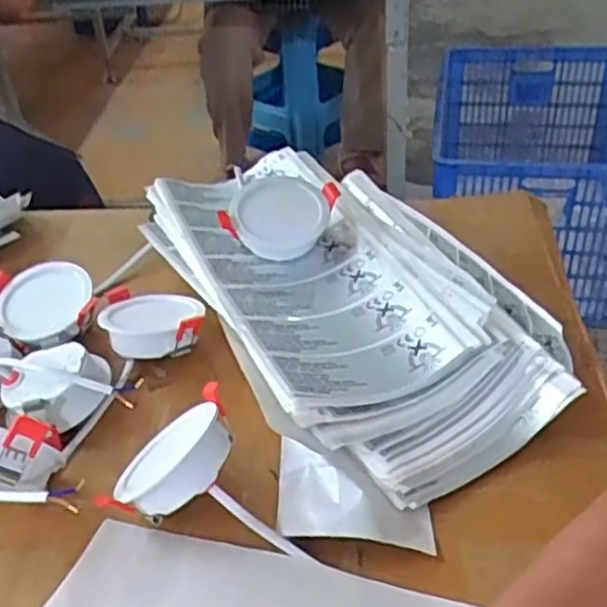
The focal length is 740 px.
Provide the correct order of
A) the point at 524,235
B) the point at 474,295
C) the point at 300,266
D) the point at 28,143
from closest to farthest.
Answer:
the point at 474,295
the point at 300,266
the point at 524,235
the point at 28,143

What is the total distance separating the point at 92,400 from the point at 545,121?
84.70 inches

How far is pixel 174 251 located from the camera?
59.0cm

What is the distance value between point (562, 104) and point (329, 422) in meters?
2.098

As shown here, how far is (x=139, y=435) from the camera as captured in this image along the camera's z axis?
472 millimetres

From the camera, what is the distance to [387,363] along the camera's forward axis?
0.454m

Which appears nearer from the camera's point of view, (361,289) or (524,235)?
(361,289)

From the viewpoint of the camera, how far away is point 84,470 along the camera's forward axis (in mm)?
448

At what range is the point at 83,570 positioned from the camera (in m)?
0.378

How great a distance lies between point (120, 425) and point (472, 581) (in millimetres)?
239

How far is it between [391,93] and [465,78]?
0.595 m

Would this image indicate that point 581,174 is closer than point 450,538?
No

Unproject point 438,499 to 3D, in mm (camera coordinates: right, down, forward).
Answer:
(75, 109, 410)

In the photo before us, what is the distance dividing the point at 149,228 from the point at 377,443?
28.5 cm

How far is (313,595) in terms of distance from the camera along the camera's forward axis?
35.5 centimetres

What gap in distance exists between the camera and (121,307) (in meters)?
0.532

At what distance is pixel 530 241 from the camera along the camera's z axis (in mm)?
601

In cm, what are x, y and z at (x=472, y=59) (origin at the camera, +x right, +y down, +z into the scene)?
(49.2, -71.1, 218.5)

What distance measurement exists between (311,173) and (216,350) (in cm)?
19.0

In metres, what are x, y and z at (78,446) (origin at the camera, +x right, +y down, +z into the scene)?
(-0.144, 0.091, 0.469)

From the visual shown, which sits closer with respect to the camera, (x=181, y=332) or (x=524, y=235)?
(x=181, y=332)

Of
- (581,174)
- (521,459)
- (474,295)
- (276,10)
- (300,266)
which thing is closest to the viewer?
(521,459)

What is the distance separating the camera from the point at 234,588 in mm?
363
